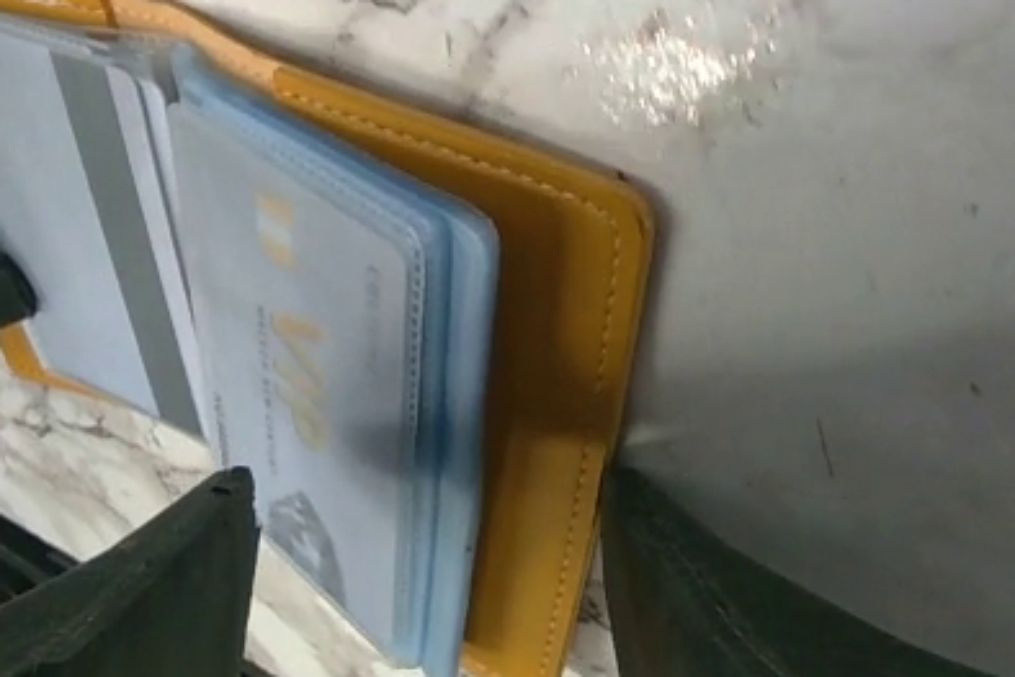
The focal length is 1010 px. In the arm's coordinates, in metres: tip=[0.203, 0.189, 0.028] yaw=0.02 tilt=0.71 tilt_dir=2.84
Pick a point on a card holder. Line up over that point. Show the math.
Card holder: pixel (575, 230)
Spot straight below the gripper: (430, 489)
Gap right in the picture: about 0.014 m
Gap up in the picture: about 0.043 m
Picture right, in the arm's axes = (cos(yaw), sin(yaw)) = (cos(0.02), sin(0.02)) = (1.000, 0.020)
Picture up, in the arm's axes = (-sin(yaw), cos(yaw)) = (-0.020, 1.000)
Move = gap right * picture right + gap up * picture up = 0.014 * (1.000, 0.020) + 0.043 * (-0.020, 1.000) = (0.013, 0.043) m
New position = tip + move = (0.203, 0.189) + (0.013, 0.043) = (0.216, 0.232) m
Distance to move = sqrt(0.013^2 + 0.043^2) = 0.045 m
Lined up to begin with (within 0.02 m)? 0.045 >= 0.02, so no
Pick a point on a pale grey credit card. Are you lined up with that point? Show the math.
Pale grey credit card: pixel (300, 287)
Spot straight below the gripper: (430, 489)
Gap right in the picture: about -0.026 m
Gap up in the picture: about 0.025 m
Picture right, in the arm's axes = (cos(yaw), sin(yaw)) = (cos(0.02), sin(0.02)) = (1.000, 0.020)
Picture up, in the arm's axes = (-sin(yaw), cos(yaw)) = (-0.020, 1.000)
Move = gap right * picture right + gap up * picture up = -0.026 * (1.000, 0.020) + 0.025 * (-0.020, 1.000) = (-0.026, 0.024) m
New position = tip + move = (0.203, 0.189) + (-0.026, 0.024) = (0.177, 0.213) m
Distance to move = sqrt((-0.026)^2 + 0.024^2) = 0.035 m
Lined up (within 0.02 m)? 0.035 >= 0.02, so no
